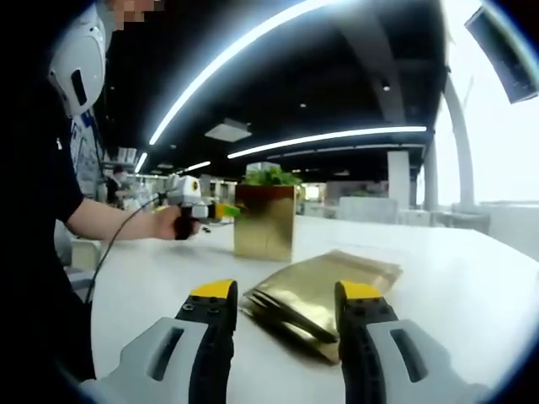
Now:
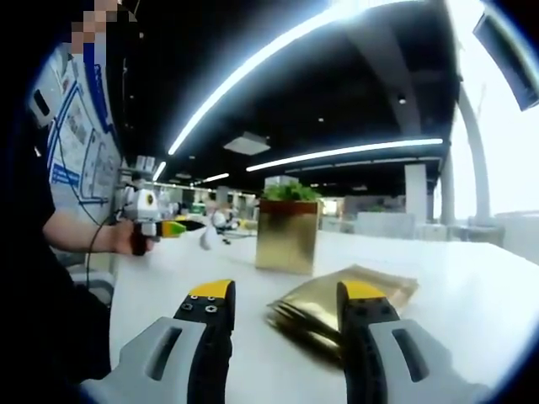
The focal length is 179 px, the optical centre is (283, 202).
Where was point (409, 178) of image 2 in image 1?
[392, 165]
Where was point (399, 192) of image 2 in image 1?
[382, 177]
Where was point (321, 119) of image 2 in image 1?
[303, 105]
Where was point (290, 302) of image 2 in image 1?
[264, 290]
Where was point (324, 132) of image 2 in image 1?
[306, 118]
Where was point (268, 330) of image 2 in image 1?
[244, 320]
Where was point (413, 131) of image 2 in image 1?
[397, 118]
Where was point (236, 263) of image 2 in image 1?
[215, 251]
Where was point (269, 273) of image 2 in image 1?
[247, 260]
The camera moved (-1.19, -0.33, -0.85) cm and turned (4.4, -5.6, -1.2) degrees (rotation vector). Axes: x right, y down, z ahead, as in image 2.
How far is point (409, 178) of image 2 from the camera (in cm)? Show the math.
Match in image 1: (392, 165)
Lens distortion: too large to triangulate
Depth ~ 478.2 cm
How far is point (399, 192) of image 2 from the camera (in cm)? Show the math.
Match in image 1: (382, 177)
Lens distortion: too large to triangulate
Depth ~ 487.2 cm
